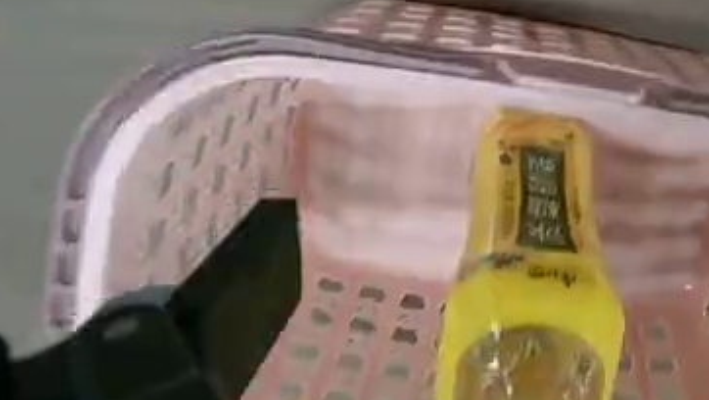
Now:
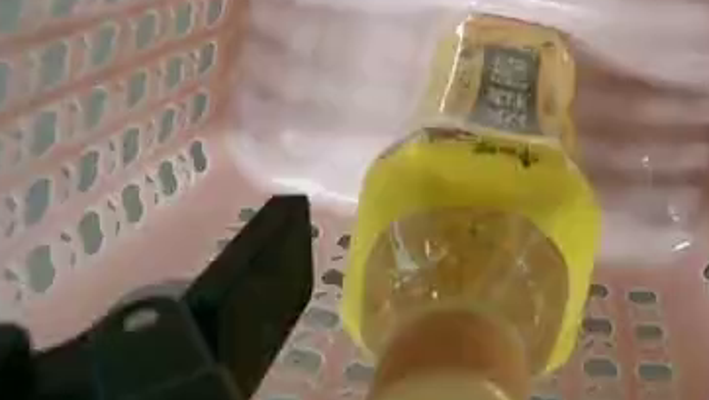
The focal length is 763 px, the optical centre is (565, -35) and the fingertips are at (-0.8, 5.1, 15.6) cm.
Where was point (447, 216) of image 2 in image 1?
[514, 334]
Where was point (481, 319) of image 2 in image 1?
out of view
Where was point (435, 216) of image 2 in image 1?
[505, 334]
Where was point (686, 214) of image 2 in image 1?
[689, 261]
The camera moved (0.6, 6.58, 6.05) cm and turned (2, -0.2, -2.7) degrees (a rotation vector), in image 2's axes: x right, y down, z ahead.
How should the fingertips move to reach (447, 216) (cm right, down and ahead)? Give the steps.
Match in image 1: (514, 334)
Lens distortion: small
Without the rotation = (514, 334) rotated by (-2, 0.2, 2.7) degrees = (498, 365)
Disparity in y = 365 − 216 = 149 px
Pixels from centre = 365 − (-35) = 400 px
Depth = (focal length × move down − pixels from centre × move ahead) ÷ disparity = (763 × 6.58 − 400 × 6.05) ÷ 149 = (5020.54 − 2420) ÷ 149 = 2600.54 ÷ 149 = 17.5 cm
Right of the camera = (x − centre x) × depth ÷ focal length = (447 − 565) × 17.5 ÷ 763 = -2.7 cm
Down from the camera = (y − centre y) × depth ÷ focal length = (216 − (-35)) × 17.5 ÷ 763 = 5.8 cm
Offset = (right, down, depth) − fingertips = (-2.7, 5.8, 17.5) − (-0.8, 5.1, 15.6) = (-1.9, 0.7, 1.9) cm
Would closing now pinch that exact spot? no
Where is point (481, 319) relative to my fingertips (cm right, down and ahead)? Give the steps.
Match in image 1: out of view, so can't triangulate
Estimated depth ≈ 14.8 cm
Right of the camera = (x − centre x) × depth ÷ focal length = (481 − 565) × 14.8 ÷ 763 = -1.6 cm
Down from the camera = (y − centre y) × depth ÷ focal length = (319 − (-35)) × 14.8 ÷ 763 = 6.9 cm
Offset = (right, down, depth) − fingertips = (-1.6, 6.9, 14.8) − (-0.8, 5.1, 15.6) = (-0.8, 1.8, -0.8) cm
Would closing now pinch that exact spot? maybe
